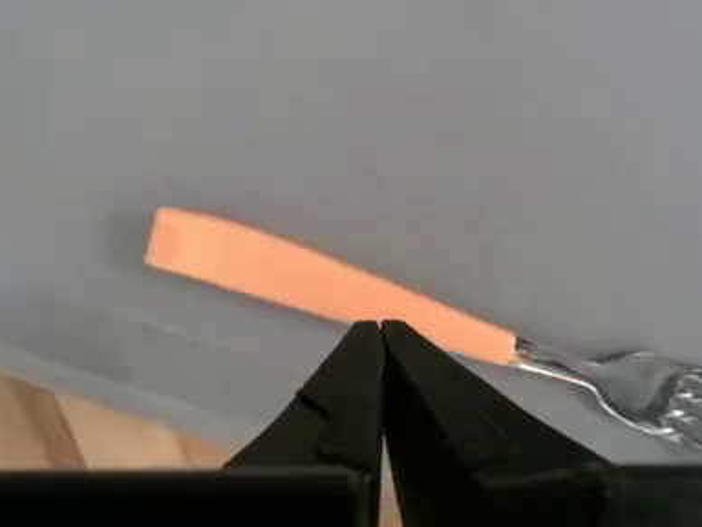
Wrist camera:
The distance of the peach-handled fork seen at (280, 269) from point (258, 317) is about 0.021 metres.
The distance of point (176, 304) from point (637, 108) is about 0.150 metres.
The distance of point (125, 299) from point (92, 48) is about 0.080 metres.
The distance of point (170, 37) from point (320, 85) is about 0.049 metres.
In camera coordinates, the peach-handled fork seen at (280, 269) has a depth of 0.177 metres.
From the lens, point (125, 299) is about 0.193 metres away.
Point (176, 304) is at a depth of 0.191 metres.
